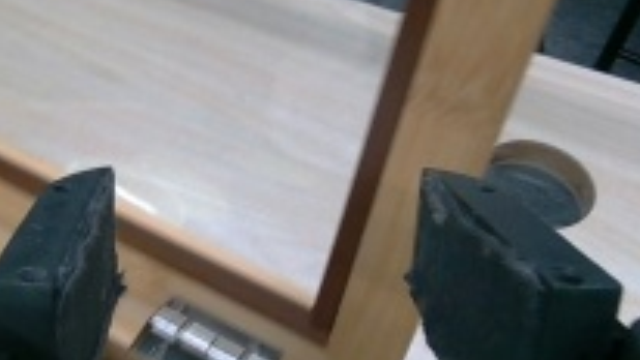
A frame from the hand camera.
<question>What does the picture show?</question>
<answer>A close view of a wooden frame with a metal hinge, seen between two dark gripper fingers over a pale wood-grain surface.</answer>
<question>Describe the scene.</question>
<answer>Two dark gripper fingers reach in from the bottom left and bottom right, in front of a wooden frame with a clear panel or opening. A shiny metal hinge sits on the frame near the bottom, and a pale wood-grain surface lies behind. At the right there is a round, shallow object or recess with a tan rim.</answer>
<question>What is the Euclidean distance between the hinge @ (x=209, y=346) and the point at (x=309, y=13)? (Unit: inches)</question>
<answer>approximately 9.8 in</answer>
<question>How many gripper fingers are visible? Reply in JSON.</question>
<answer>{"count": 2}</answer>
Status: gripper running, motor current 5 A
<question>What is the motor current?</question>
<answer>5 A</answer>
